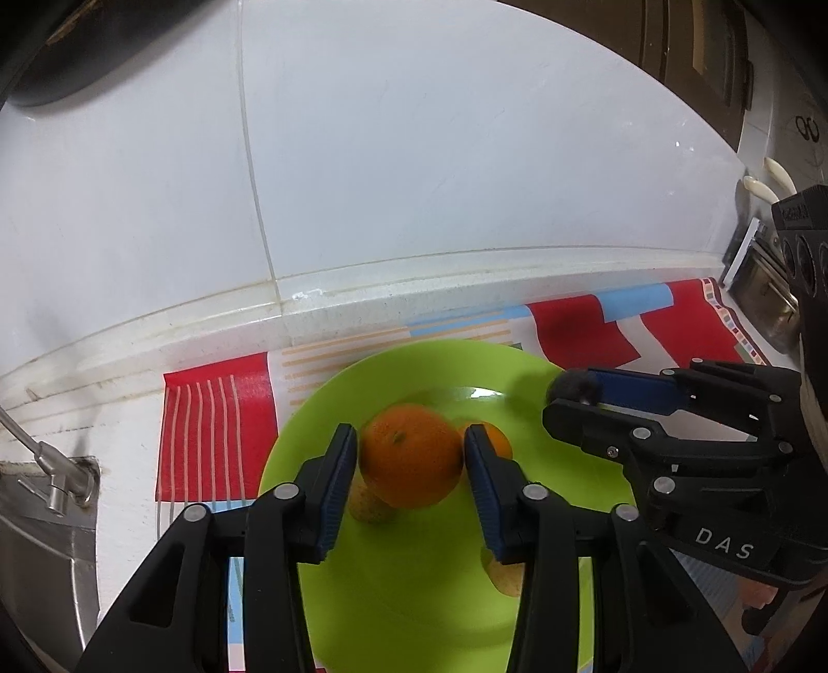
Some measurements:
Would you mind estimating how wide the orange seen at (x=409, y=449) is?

For the orange seen at (x=409, y=449), the width is 1.4 inches.

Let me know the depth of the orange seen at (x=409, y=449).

From the viewpoint of this photo, the orange seen at (x=409, y=449) is 3.9 inches away.

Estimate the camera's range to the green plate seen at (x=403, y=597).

The green plate seen at (x=403, y=597) lies at roughly 4.6 inches from the camera.

